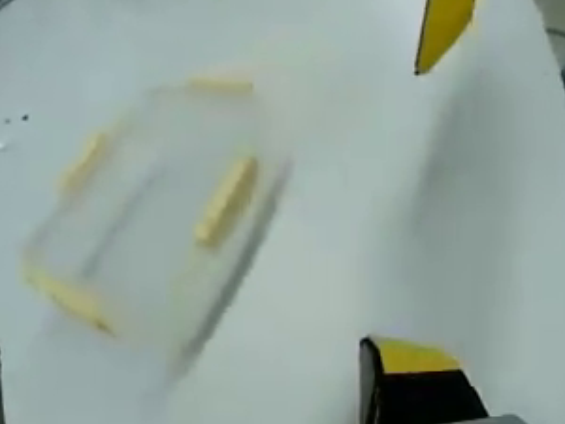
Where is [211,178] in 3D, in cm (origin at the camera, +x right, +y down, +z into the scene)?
(-5.6, -2.7, 31.2)

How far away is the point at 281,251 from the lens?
0.877 feet

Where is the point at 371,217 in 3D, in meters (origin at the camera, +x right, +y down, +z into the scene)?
(0.062, 0.005, 0.273)

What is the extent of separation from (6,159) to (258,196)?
0.30 metres

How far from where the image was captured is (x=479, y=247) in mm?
248

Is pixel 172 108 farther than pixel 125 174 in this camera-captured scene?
Yes

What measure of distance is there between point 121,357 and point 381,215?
0.20 metres

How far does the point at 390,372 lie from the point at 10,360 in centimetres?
26.8

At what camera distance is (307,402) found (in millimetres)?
209

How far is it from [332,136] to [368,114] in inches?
1.61

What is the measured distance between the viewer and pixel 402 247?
257 millimetres

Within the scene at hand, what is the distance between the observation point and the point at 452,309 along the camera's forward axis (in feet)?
0.75

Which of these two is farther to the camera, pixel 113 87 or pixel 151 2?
pixel 151 2

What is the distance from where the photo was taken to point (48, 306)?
0.26 metres

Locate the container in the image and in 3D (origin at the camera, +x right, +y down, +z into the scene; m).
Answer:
(151, 217), at (-0.100, 0.005, 0.296)

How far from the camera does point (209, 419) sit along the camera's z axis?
20.7 cm

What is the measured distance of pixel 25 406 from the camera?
0.21 m

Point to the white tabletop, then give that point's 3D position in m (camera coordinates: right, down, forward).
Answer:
[398,217], at (0.081, 0.005, 0.270)

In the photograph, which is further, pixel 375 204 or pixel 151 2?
pixel 151 2
